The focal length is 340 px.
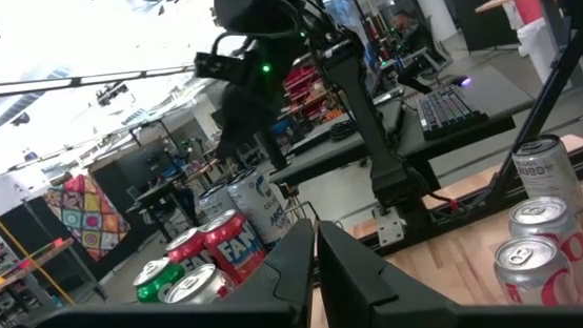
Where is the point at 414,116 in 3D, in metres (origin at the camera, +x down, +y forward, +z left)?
(-0.161, 1.168, -0.414)

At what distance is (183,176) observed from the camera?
14.335 feet

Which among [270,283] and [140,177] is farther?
[140,177]

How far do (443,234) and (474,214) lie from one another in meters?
0.065

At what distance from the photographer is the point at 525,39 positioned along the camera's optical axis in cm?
298.6

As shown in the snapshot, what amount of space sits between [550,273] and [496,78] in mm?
979

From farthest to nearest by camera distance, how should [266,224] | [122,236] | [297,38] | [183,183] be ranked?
1. [122,236]
2. [183,183]
3. [266,224]
4. [297,38]

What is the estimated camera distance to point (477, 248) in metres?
0.560

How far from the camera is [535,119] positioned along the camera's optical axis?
0.569m

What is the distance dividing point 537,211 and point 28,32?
4066mm

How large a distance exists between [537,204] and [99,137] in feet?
18.100

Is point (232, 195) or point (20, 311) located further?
point (20, 311)

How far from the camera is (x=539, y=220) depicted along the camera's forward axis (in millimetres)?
373

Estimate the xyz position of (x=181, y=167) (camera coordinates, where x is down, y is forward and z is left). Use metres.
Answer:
(0.052, 4.486, 1.463)

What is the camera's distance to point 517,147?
0.574 metres

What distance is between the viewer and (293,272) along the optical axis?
68mm

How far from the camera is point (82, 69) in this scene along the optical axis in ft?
11.875

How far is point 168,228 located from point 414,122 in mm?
3750

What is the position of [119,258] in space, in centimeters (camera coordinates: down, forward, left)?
(152.5, 537.2, 278.7)

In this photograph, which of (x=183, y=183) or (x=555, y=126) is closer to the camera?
(x=555, y=126)

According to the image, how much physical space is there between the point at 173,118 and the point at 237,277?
5.043 m

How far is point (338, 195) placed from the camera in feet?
11.179

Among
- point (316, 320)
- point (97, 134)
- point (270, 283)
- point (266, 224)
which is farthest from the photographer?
point (97, 134)
